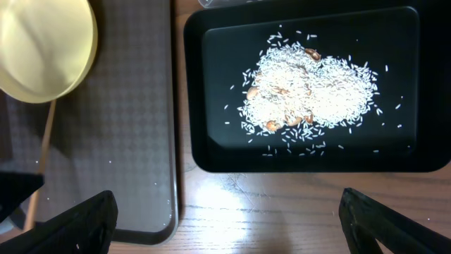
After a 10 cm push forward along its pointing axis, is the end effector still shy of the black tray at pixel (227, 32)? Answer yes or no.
Yes.
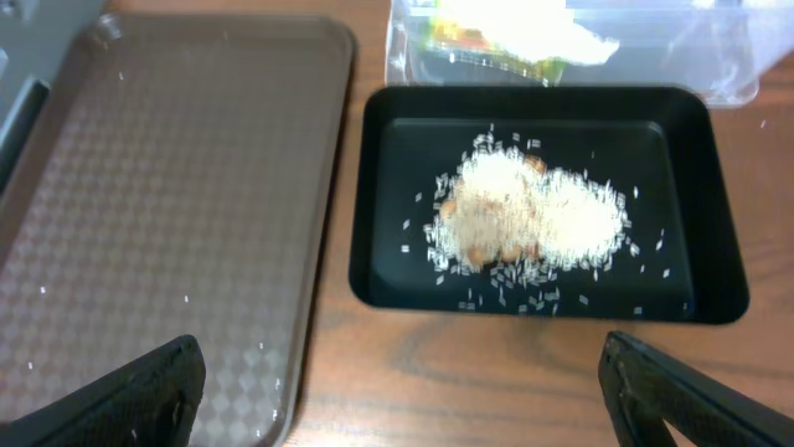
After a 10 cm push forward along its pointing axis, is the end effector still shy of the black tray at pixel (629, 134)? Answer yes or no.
Yes.
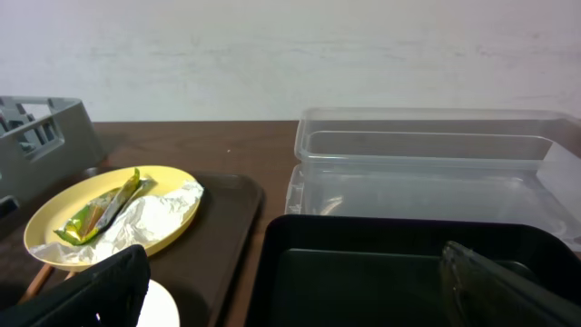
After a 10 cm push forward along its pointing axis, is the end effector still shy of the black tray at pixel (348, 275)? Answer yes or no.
Yes.
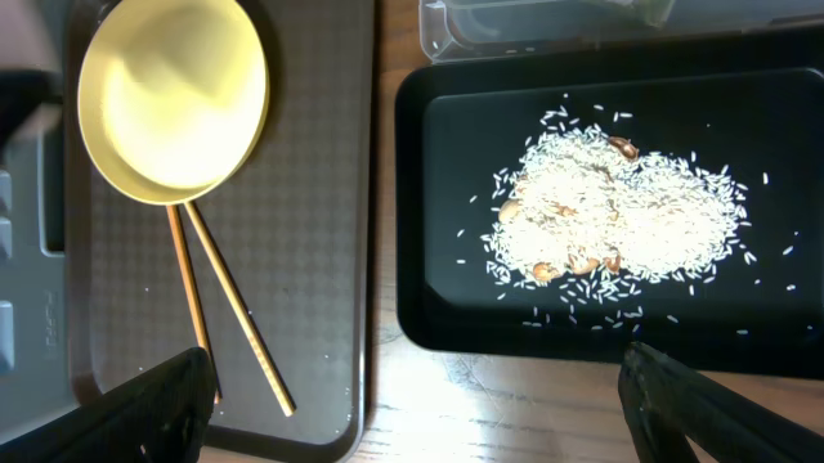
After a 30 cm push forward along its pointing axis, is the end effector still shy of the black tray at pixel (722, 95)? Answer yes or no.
No.
